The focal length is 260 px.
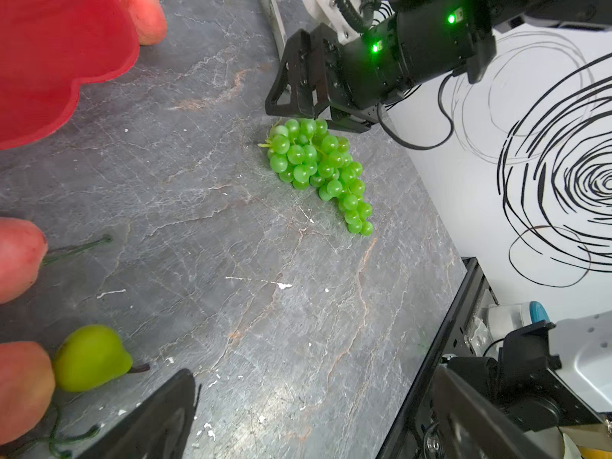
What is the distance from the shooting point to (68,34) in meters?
0.193

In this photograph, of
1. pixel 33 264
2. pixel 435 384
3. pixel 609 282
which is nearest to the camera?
pixel 435 384

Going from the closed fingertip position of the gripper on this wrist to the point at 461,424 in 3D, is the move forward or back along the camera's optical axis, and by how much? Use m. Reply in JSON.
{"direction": "back", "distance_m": 0.019}

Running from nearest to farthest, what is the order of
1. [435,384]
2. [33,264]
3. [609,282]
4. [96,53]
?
[435,384]
[33,264]
[96,53]
[609,282]

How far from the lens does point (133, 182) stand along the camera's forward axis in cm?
20.6

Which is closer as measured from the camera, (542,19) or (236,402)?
(542,19)

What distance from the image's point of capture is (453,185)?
1.805ft

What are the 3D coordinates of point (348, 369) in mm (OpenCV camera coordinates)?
(46, 138, 268)

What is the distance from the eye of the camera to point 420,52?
0.198 m

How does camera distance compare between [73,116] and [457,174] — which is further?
[457,174]

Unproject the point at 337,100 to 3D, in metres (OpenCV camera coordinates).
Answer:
(0.029, -0.109, 0.233)

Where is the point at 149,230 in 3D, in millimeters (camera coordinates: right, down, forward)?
(-120, 1, 202)

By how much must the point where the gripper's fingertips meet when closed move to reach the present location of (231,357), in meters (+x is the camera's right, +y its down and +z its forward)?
(-0.062, 0.044, 0.111)

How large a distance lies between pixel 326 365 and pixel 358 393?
0.049 m

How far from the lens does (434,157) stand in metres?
0.558

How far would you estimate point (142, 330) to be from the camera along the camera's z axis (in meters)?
0.179

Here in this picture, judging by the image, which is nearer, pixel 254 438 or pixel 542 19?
pixel 542 19

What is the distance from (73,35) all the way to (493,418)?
30.8 centimetres

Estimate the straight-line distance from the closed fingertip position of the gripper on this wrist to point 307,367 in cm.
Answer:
16.3

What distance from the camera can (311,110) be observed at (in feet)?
0.796

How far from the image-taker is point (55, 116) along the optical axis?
0.483ft

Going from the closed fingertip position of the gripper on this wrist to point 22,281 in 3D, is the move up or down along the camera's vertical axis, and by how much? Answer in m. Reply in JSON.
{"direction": "up", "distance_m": 0.027}

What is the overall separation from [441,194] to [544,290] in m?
0.267

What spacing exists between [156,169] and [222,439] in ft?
0.662

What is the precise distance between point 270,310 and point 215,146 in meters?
0.160

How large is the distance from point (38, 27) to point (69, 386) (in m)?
0.230

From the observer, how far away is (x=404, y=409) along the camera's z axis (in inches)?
11.56
